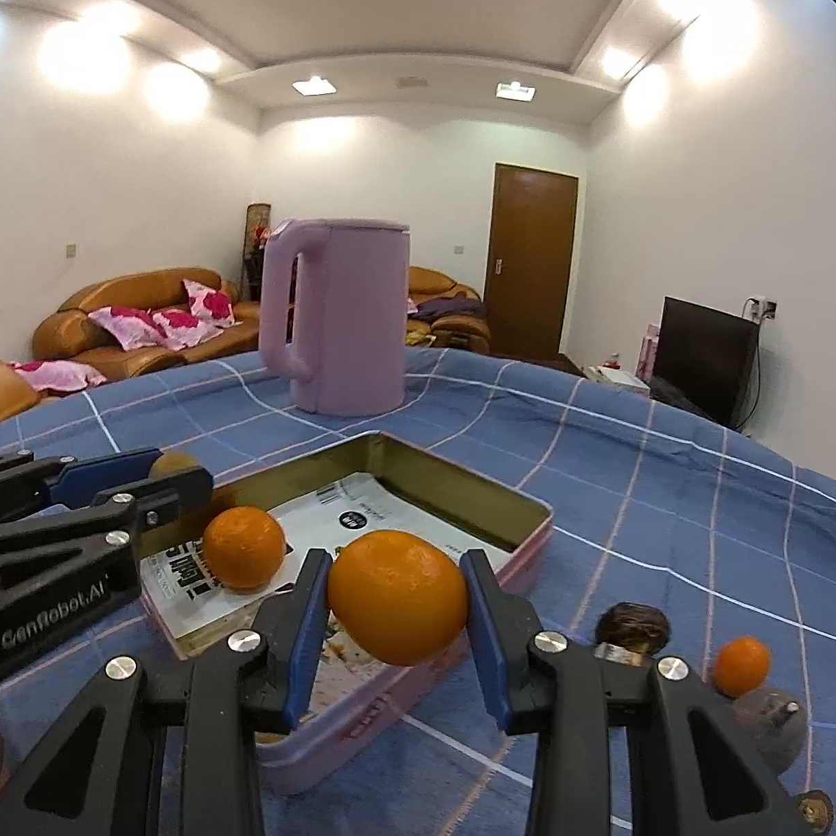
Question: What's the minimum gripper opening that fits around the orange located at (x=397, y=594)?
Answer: Approx. 3.3 cm.

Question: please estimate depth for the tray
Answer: Approx. 26.0 cm.

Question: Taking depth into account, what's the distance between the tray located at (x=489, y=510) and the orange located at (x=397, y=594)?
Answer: Approx. 17.1 cm.

